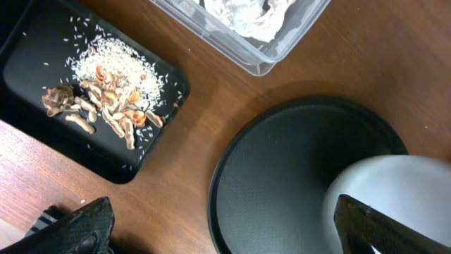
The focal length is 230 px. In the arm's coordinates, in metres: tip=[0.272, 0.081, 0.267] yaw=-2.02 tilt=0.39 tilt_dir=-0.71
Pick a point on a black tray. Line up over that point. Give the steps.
Black tray: pixel (35, 46)
Spot straight below the gripper: (207, 134)
Offset right in the image ≈ -0.250 m
Offset up in the image ≈ 0.128 m
Image right, in the arm's axes = (cos(yaw), sin(yaw)) = (cos(-2.02), sin(-2.02)) = (-0.434, -0.901)
Image up, in the arm's axes = (-sin(yaw), cos(yaw)) = (0.901, -0.434)
Move = offset right × image right + offset up × image up = -0.250 × (-0.434, -0.901) + 0.128 × (0.901, -0.434) = (0.224, 0.170) m
Target = tip + move = (0.272, 0.081) + (0.224, 0.170) = (0.496, 0.251) m
Length of the move = √(0.224² + 0.170²) = 0.281 m
Lined up before moving (within 0.02 m)? 0.281 ≥ 0.02, so no
